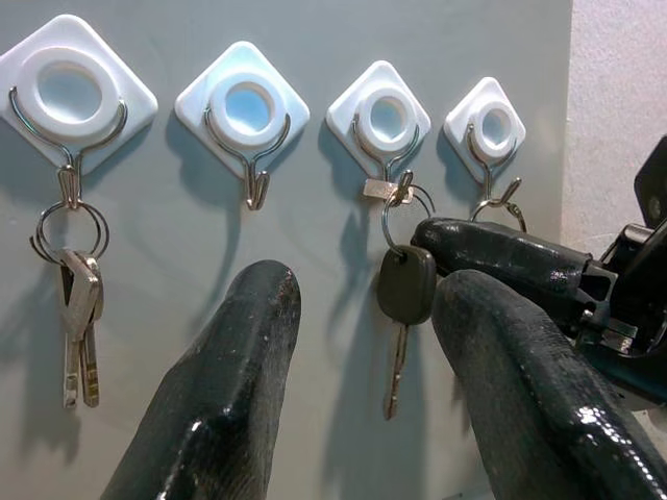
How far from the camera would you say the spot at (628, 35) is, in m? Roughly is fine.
0.26 m

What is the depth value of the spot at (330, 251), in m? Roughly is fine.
0.18 m

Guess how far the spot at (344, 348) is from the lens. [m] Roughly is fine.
0.19 m

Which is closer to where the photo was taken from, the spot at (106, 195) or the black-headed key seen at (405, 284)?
the spot at (106, 195)

